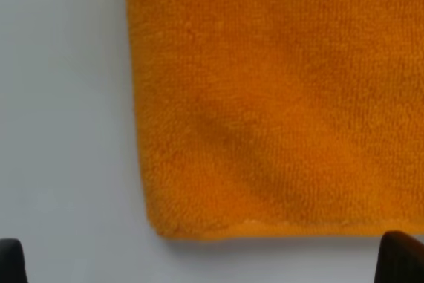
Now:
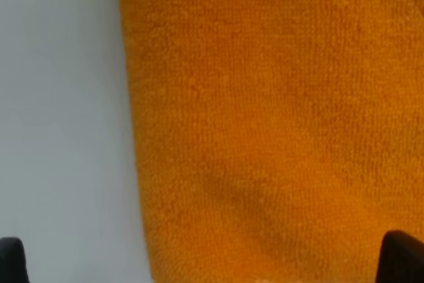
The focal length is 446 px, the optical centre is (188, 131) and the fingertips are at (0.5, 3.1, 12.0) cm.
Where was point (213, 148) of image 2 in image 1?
[207, 90]
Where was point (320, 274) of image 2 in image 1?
[305, 214]
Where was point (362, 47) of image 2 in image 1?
out of view
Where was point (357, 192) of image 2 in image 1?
[344, 137]
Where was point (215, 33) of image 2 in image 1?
out of view
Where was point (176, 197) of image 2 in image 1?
[171, 138]
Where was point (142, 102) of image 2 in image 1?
[141, 46]
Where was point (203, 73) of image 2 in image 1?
[199, 18]
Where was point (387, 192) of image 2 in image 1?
[373, 138]
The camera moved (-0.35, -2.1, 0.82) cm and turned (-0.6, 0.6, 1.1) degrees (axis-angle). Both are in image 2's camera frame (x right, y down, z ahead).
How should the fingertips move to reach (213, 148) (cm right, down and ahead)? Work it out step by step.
Same point in image 1: (207, 90)
Lens distortion: small
With the camera's turn undone = (207, 90) rotated by (0.6, -0.6, -1.1) degrees = (202, 85)
Parallax in y = 85 − 148 = -63 px
Pixels from centre = 85 − 131 = -46 px
Depth = (focal length × move down − pixels from centre × move ahead) ÷ parallax = (446 × (-2.1) − (-46) × 0.82) ÷ (-63) = (-936.6 − (-37.72)) ÷ (-63) = -898.88 ÷ (-63) = 14.3 cm
Right of the camera = (x − centre x) × depth ÷ focal length = (213 − 188) × 14.3 ÷ 446 = 0.8 cm
Down from the camera = (y − centre y) × depth ÷ focal length = (148 − 131) × 14.3 ÷ 446 = 0.5 cm
Offset = (right, down, depth) − fingertips = (0.8, 0.5, 14.3) − (0.5, 3.1, 12.0) = (0.3, -2.6, 2.3) cm
If I closed now, would that point be between the fingertips? no
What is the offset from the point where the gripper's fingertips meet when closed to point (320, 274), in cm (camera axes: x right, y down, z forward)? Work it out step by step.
Same point in image 1: (305, 214)
Lens distortion: small
With the camera's turn undone = (305, 214) rotated by (0.6, -0.6, -1.1) degrees = (301, 207)
Parallax in y = 207 − 274 = -67 px
Pixels from centre = 207 − 131 = 76 px
Depth = (focal length × move down − pixels from centre × move ahead) ÷ parallax = (446 × (-2.1) − 76 × 0.82) ÷ (-67) = (-936.6 − 62.32) ÷ (-67) = -998.92 ÷ (-67) = 14.9 cm
Right of the camera = (x − centre x) × depth ÷ focal length = (320 − 188) × 14.9 ÷ 446 = 4.4 cm
Down from the camera = (y − centre y) × depth ÷ focal length = (274 − 131) × 14.9 ÷ 446 = 4.8 cm
Offset = (right, down, depth) − fingertips = (4.4, 4.8, 14.9) − (0.5, 3.1, 12.0) = (3.9, 1.7, 2.9) cm
If I closed now, would that point be between the fingertips? no
